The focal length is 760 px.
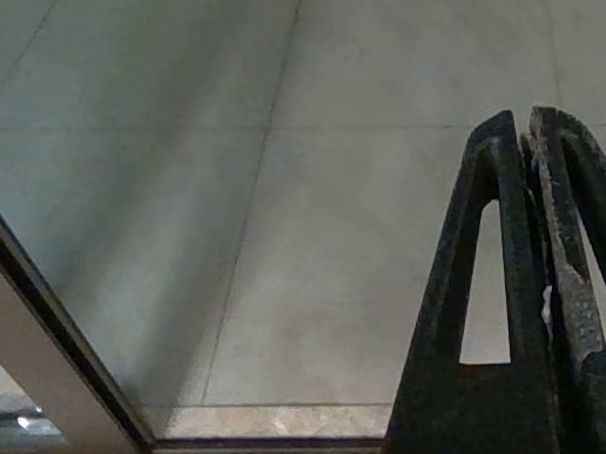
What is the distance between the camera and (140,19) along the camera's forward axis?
5.830ft

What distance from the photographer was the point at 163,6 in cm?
179.7

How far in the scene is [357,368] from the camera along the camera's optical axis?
3.826 ft

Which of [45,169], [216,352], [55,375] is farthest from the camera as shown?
[45,169]

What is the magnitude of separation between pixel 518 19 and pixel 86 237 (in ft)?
3.216

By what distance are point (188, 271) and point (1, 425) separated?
1.128ft

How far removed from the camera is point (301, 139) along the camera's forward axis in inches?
58.21

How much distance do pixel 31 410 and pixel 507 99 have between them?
3.161 feet

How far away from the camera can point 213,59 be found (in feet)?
5.455

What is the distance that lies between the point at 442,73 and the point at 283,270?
0.547 metres

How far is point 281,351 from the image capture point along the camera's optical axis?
1215 millimetres

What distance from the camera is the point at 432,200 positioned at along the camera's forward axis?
4.372 ft

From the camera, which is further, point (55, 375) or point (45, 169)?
point (45, 169)

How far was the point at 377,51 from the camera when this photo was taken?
1.598m

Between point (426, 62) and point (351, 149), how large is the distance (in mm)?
282

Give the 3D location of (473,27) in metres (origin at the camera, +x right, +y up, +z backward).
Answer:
(0.371, 0.440, -1.601)

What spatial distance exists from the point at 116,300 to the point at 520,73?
0.871 meters

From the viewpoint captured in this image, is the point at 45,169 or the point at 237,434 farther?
the point at 45,169

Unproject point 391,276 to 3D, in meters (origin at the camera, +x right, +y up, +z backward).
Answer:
(0.147, -0.081, -1.255)

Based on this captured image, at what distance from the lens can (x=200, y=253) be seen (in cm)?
135.8

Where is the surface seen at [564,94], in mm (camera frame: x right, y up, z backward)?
(521, 265, -1439)

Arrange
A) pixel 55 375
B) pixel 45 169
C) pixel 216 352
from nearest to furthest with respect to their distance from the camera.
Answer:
1. pixel 55 375
2. pixel 216 352
3. pixel 45 169

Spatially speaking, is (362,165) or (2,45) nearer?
(362,165)
